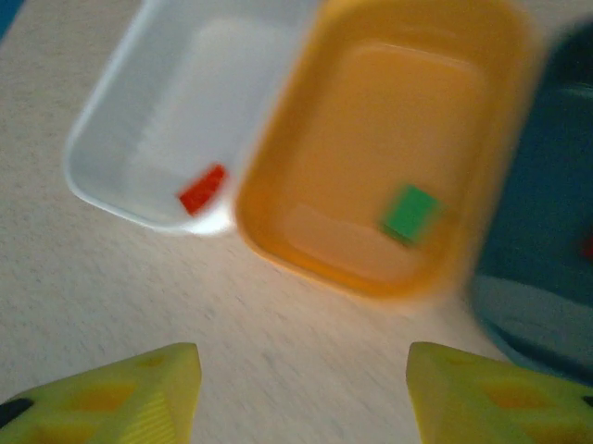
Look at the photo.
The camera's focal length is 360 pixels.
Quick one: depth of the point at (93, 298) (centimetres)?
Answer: From the lens, the point at (93, 298) is about 33 cm away.
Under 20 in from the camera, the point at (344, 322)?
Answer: yes
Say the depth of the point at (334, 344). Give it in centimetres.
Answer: The z-distance from the camera to the point at (334, 344) is 28 cm.
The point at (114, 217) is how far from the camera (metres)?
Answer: The z-distance from the camera to the point at (114, 217) is 0.35 m.
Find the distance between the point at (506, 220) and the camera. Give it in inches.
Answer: From the lens, the point at (506, 220) is about 11 in away.
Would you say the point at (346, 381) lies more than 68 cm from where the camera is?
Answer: no
